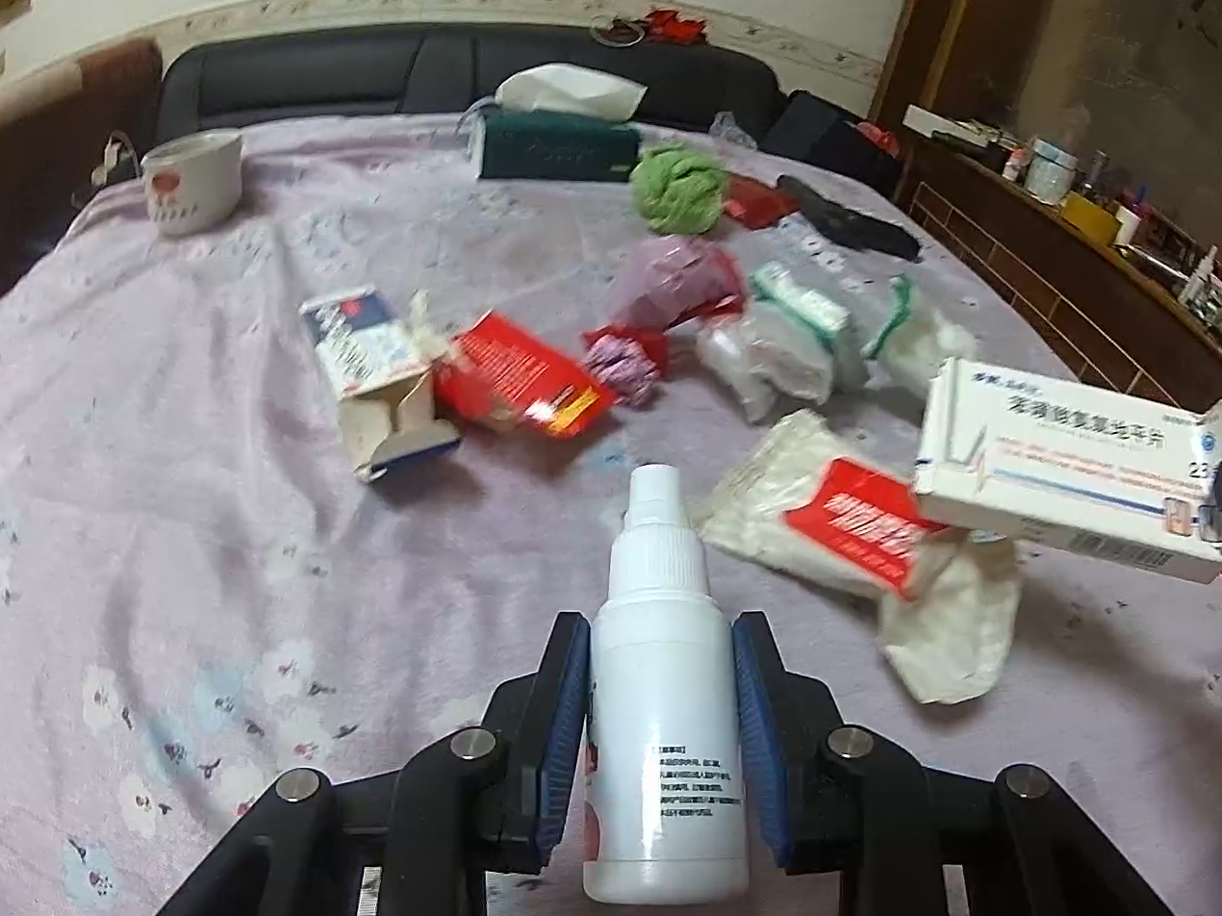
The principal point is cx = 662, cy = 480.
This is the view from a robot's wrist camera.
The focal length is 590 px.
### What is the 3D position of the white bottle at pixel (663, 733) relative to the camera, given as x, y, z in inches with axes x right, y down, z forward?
(0.0, 1.7, 3.8)

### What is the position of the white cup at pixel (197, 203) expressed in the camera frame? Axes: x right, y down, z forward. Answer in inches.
(-13.2, -7.8, 11.6)

